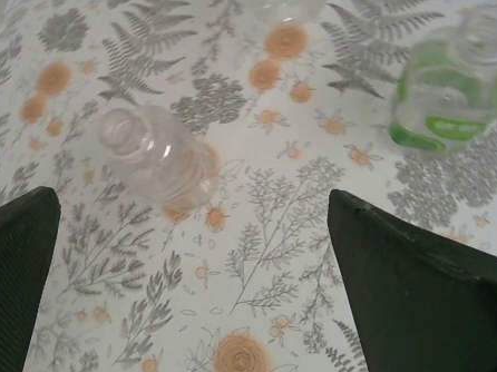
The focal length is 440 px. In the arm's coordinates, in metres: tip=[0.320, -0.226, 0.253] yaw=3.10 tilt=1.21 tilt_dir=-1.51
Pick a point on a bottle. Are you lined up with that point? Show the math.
Bottle: at (457, 80)
Going straight down, the gripper lands at: (269, 252)
Error right in the image ≈ 0.125 m
Error up in the image ≈ 0.082 m
Image right, in the arm's axes = (cos(yaw), sin(yaw)) = (cos(3.10), sin(3.10)) = (-0.999, 0.042)
Image up, in the arm's axes = (-sin(yaw), cos(yaw)) = (-0.042, -0.999)
Move = error right * image right + error up * image up = 0.125 * (-0.999, 0.042) + 0.082 * (-0.042, -0.999) = (-0.128, -0.077) m
Target = tip + move = (0.320, -0.226) + (-0.128, -0.077) = (0.192, -0.303) m
Distance to move = sqrt((-0.128)^2 + (-0.077)^2) = 0.149 m
Lined up (within 0.02 m)? 0.149 >= 0.02, so no
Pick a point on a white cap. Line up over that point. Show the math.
White cap: at (120, 133)
Going straight down, the gripper lands at: (269, 252)
Error right in the image ≈ -0.069 m
Error up in the image ≈ 0.060 m
Image right, in the arm's axes = (cos(yaw), sin(yaw)) = (cos(3.10), sin(3.10)) = (-0.999, 0.042)
Image up, in the arm's axes = (-sin(yaw), cos(yaw)) = (-0.042, -0.999)
Move = error right * image right + error up * image up = -0.069 * (-0.999, 0.042) + 0.060 * (-0.042, -0.999) = (0.066, -0.063) m
Target = tip + move = (0.320, -0.226) + (0.066, -0.063) = (0.386, -0.289) m
Distance to move = sqrt(0.066^2 + (-0.063)^2) = 0.091 m
Lined up already (within 0.02 m)? 0.091 >= 0.02, so no
